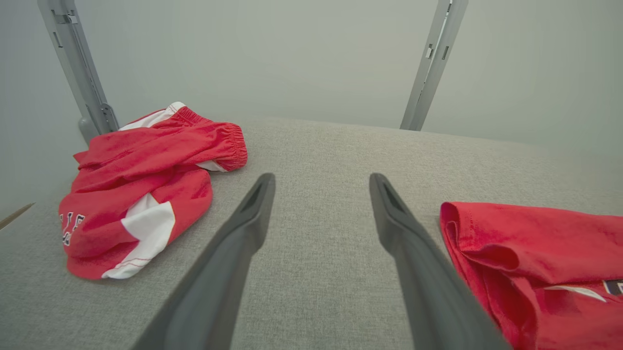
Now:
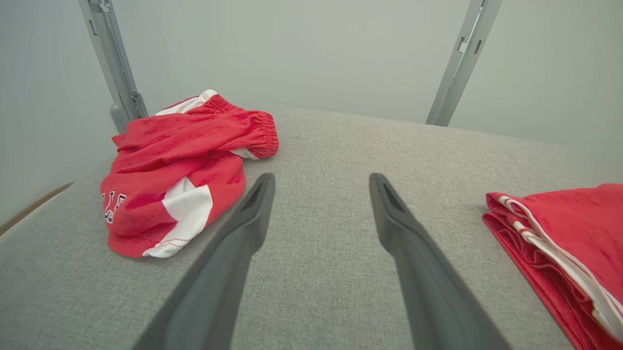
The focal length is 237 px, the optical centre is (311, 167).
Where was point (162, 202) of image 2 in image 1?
[122, 221]
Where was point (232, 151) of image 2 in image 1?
[199, 165]
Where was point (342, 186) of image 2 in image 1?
[312, 195]
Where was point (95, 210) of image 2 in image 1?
[54, 232]
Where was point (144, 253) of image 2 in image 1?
[103, 275]
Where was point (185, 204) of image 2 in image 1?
[146, 222]
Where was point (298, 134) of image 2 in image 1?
[269, 144]
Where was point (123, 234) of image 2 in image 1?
[82, 256]
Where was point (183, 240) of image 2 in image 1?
[144, 259]
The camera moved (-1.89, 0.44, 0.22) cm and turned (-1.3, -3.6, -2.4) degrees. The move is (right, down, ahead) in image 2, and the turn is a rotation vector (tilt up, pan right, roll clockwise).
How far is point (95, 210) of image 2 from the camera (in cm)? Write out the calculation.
Match in image 1: (54, 232)
Lens distortion: too large to triangulate
Estimated depth ≈ 22.5 cm
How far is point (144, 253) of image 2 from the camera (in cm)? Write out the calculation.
Match in image 1: (103, 275)
Lens distortion: too large to triangulate
Estimated depth ≈ 17.8 cm
